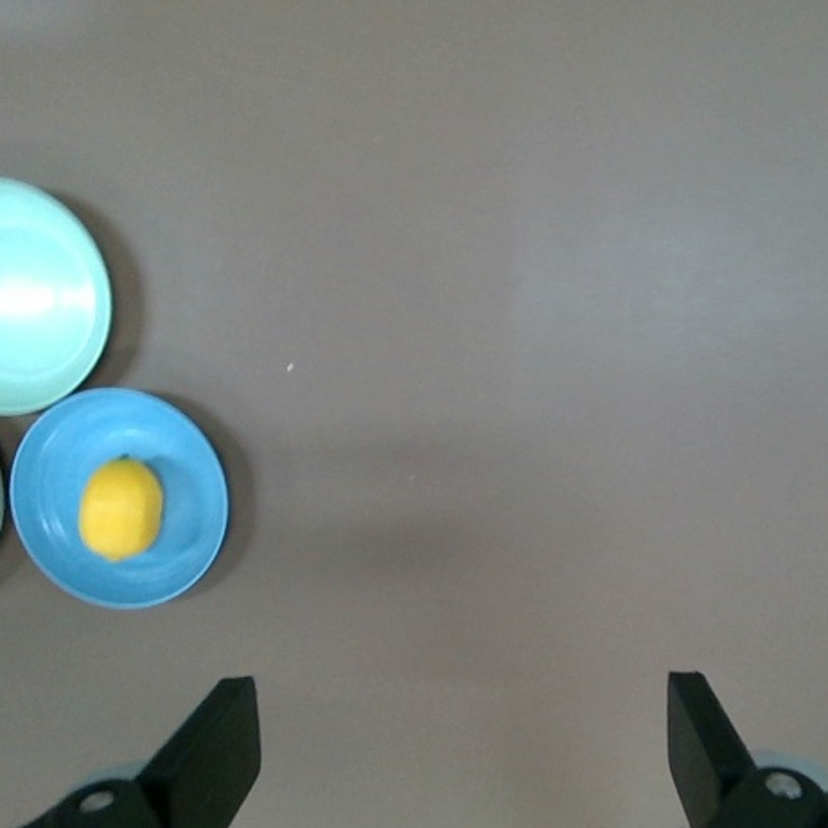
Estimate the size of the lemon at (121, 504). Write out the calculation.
True size ≈ 8.6 cm
Opposite edges: (121, 458), (121, 559)
Size in the image = 559 - 458 = 101 px
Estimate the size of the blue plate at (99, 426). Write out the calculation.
True size ≈ 19.8 cm
Opposite edges: (118, 388), (118, 607)
Size in the image = 607 - 388 = 219 px
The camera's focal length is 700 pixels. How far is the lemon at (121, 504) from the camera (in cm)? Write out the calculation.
Distance = focal length × true size / size in the image = 700 × 8.6 / 101 = 59.6 cm
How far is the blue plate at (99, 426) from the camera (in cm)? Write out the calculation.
Distance = focal length × true size / size in the image = 700 × 19.8 / 219 = 63.3 cm
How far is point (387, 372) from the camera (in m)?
0.607
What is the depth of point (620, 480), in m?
0.610
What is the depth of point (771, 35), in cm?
55.6
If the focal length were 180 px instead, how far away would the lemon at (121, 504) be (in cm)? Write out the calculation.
Distance = focal length × true size / size in the image = 180 × 8.6 / 101 = 15.3 cm
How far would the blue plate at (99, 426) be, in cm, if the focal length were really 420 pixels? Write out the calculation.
Distance = focal length × true size / size in the image = 420 × 19.8 / 219 = 38.0 cm
